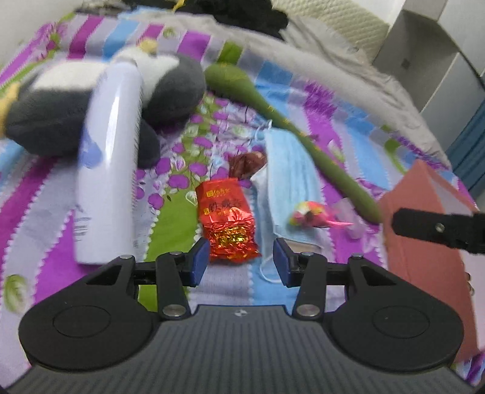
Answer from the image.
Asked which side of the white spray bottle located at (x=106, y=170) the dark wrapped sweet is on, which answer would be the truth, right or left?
Right
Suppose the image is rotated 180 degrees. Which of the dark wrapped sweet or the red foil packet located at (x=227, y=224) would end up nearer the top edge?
The red foil packet
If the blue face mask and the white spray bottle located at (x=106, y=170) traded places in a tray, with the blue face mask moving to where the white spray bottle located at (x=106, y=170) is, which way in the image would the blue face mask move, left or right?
Left
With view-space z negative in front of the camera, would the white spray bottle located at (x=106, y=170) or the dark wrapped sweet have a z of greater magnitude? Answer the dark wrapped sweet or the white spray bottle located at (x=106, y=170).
The dark wrapped sweet
